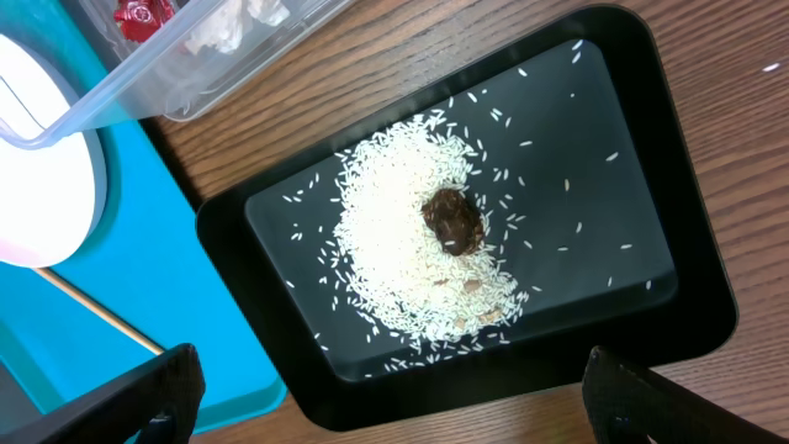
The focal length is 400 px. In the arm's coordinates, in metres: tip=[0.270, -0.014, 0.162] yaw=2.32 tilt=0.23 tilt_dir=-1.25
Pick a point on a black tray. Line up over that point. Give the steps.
Black tray: at (663, 322)
Where the gripper would land: (448, 193)
Error right in the picture ≈ 0.133 m
Error up in the picture ≈ -0.070 m
Picture right, in the arm's axes = (cos(yaw), sin(yaw)) = (cos(2.32), sin(2.32)) = (-0.681, 0.732)
Picture up, in the arm's axes = (-sin(yaw), cos(yaw)) = (-0.732, -0.681)
Move = error right * picture right + error up * picture up = 0.133 * (-0.681, 0.732) + (-0.070) * (-0.732, -0.681) = (-0.039, 0.145) m
New position = tip + move = (0.270, -0.014) + (-0.039, 0.145) = (0.231, 0.131) m
Length of the move = sqrt((-0.039)^2 + 0.145^2) = 0.150 m
Already lined up (within 0.02 m)? 0.150 >= 0.02, so no
